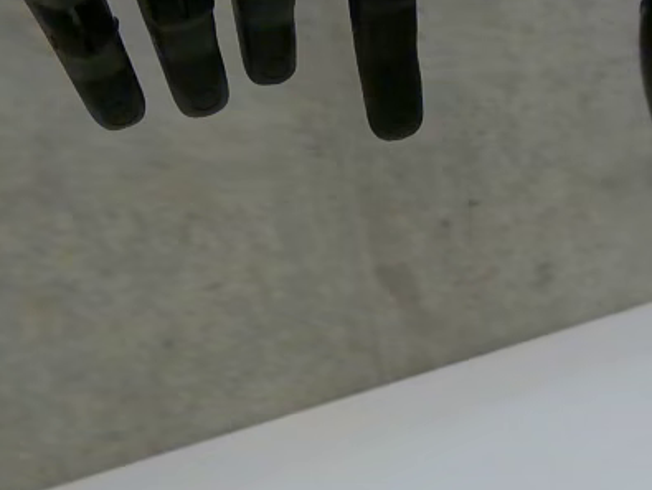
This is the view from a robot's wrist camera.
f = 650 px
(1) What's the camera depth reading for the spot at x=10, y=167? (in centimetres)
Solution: 59.3cm.
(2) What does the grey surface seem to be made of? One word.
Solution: Concrete
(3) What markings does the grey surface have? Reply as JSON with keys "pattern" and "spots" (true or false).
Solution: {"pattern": "mottled", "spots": true}
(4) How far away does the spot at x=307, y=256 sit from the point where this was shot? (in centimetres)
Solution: 66.1cm.
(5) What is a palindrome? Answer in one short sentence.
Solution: A palindrome is a word or phrase that reads the same forwards and backwards.
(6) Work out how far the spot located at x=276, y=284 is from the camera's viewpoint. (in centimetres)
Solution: 65.2cm.
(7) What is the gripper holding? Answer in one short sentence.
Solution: The gripper isn't holding anything.
